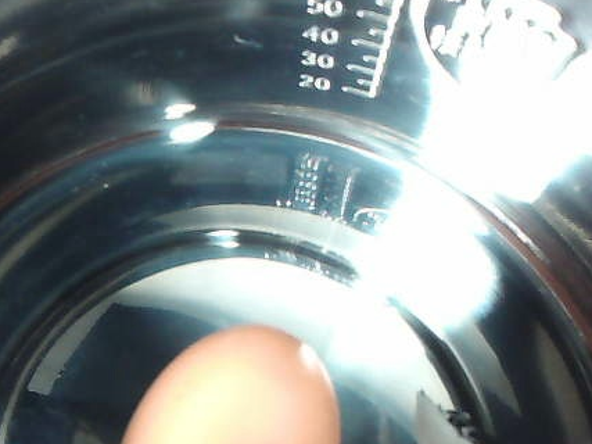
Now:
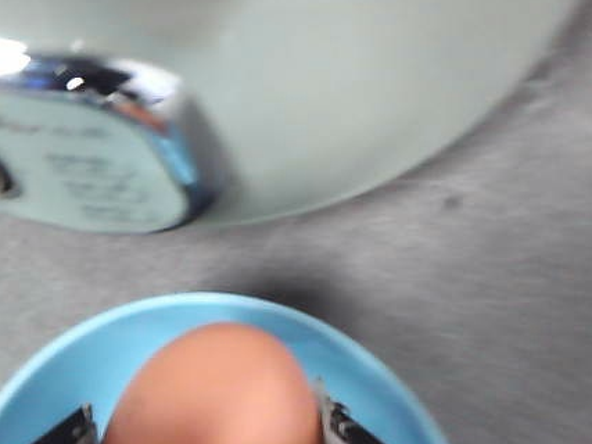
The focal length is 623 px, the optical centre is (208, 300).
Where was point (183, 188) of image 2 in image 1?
out of view
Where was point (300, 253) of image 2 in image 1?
out of view
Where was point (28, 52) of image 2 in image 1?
out of view
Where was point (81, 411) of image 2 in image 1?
on the gripper
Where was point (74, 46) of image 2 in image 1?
out of view
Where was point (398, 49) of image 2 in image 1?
out of view
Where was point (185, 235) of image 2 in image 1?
out of view
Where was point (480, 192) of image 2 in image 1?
out of view
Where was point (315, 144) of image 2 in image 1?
out of view
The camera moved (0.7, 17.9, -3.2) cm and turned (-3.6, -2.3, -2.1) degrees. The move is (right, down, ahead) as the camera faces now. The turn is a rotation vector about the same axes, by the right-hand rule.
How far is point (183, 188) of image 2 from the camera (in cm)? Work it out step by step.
Match in image 1: out of view, so can't triangulate
Estimated depth: about 12.9 cm
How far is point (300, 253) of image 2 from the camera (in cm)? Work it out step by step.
Match in image 1: out of view, so can't triangulate
Estimated depth: about 20.6 cm
